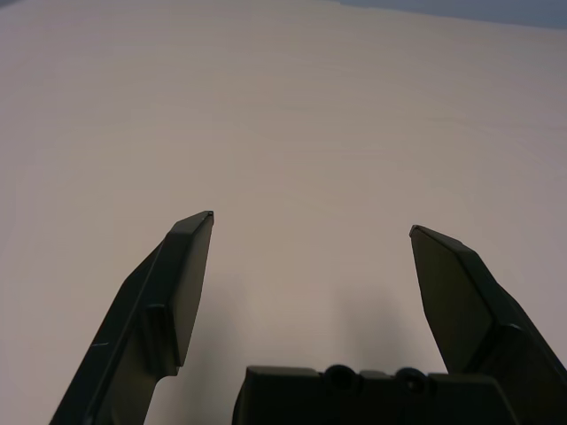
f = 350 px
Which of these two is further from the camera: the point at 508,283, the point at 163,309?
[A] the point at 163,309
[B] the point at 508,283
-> [B]
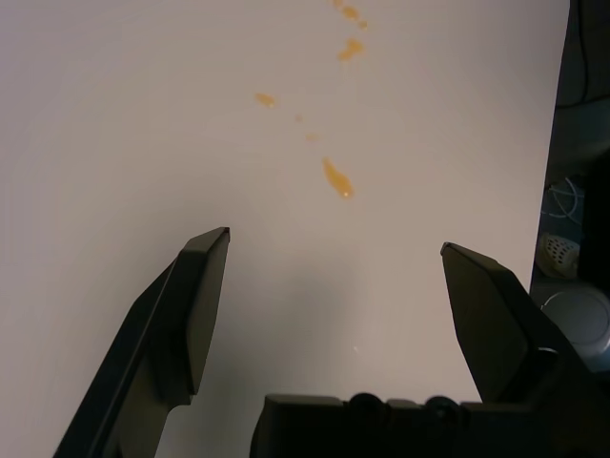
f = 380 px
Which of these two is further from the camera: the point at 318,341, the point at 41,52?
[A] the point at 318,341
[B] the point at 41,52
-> [B]
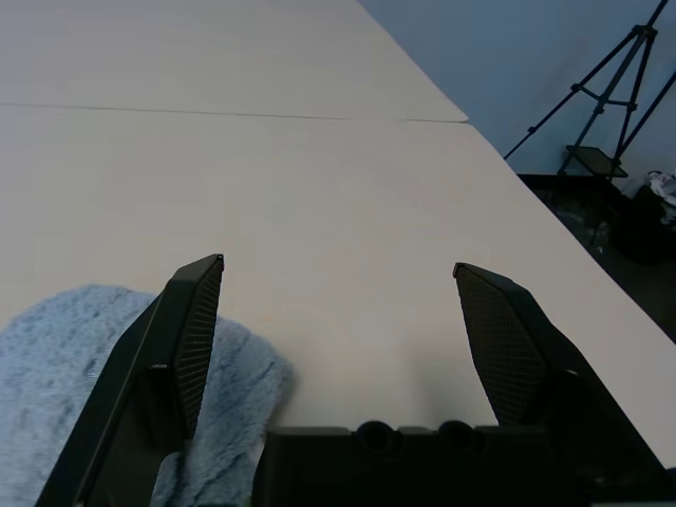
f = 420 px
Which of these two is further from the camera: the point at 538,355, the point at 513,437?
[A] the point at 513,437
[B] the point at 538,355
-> [B]
